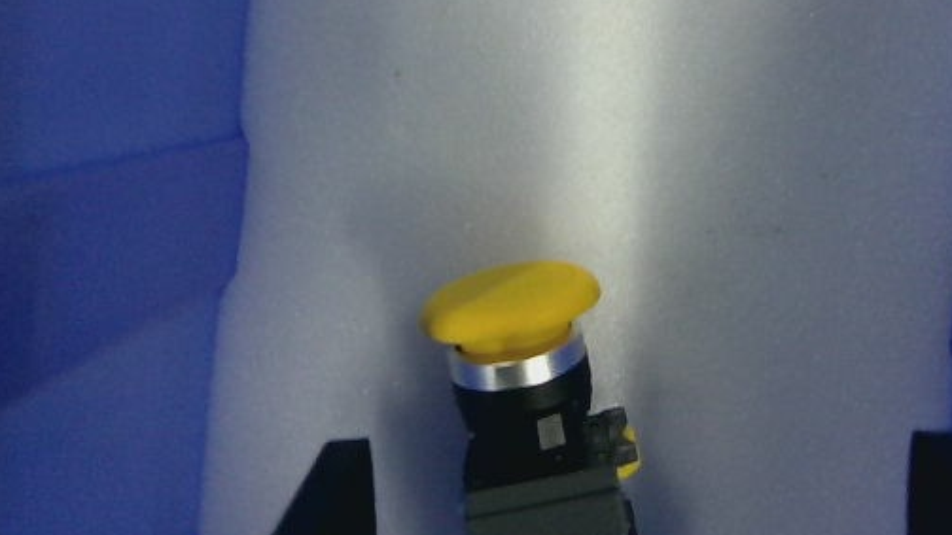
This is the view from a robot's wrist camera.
<question>Would the yellow button at <511, 310> make it through a 0.06 meters-wide passage?</question>
<answer>yes</answer>
<question>please estimate depth for the yellow button at <511, 310></question>
<answer>0.177 meters</answer>
